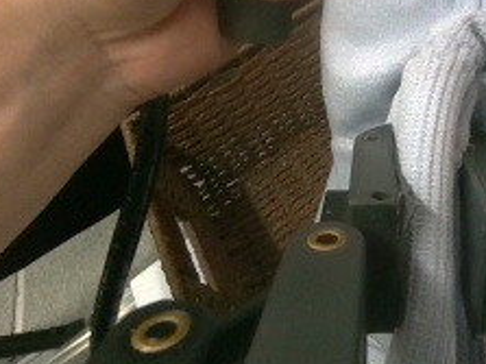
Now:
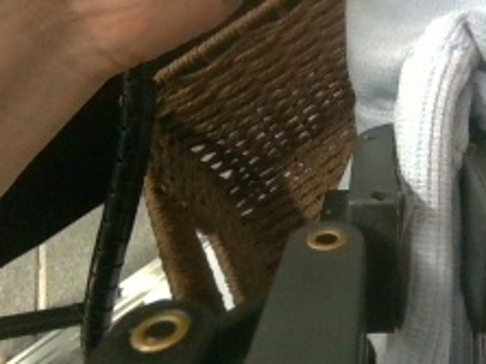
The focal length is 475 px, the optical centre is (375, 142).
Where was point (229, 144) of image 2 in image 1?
[202, 159]
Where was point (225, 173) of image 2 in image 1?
[198, 182]
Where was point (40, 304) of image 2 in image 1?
[17, 329]
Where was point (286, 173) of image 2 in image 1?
[248, 183]
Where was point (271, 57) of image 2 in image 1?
[235, 93]
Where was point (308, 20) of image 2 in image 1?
[264, 65]
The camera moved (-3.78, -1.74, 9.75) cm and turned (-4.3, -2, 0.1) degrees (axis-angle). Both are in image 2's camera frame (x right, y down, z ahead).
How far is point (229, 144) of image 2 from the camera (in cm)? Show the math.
Same point in image 1: (202, 159)
Lens distortion: small
With the camera's turn undone = (202, 159) rotated by (4.3, 2, -0.1) degrees = (221, 124)
Shift in y = 124 - 144 = -20 px
Pixels from centre = 124 - 142 = -18 px
Depth = (focal length * move down - pixels from centre * move ahead) / shift = (475 * (-1.74) - (-18) * 9.75) / (-20) = (-826.5 - (-175.5)) / (-20) = -651 / (-20) = 32.5 cm
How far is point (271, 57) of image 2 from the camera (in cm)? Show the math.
Same point in image 1: (235, 93)
Lens distortion: small
With the camera's turn undone = (235, 93) rotated by (4.3, 2, -0.1) degrees = (251, 58)
Shift in x = 251 - 271 = -20 px
Pixels from centre = 251 - 375 = -124 px
Depth = (focal length * move right - pixels from centre * move ahead) / shift = (475 * (-3.78) - (-124) * 9.75) / (-20) = (-1795.5 - (-1209)) / (-20) = -586.5 / (-20) = 29.3 cm
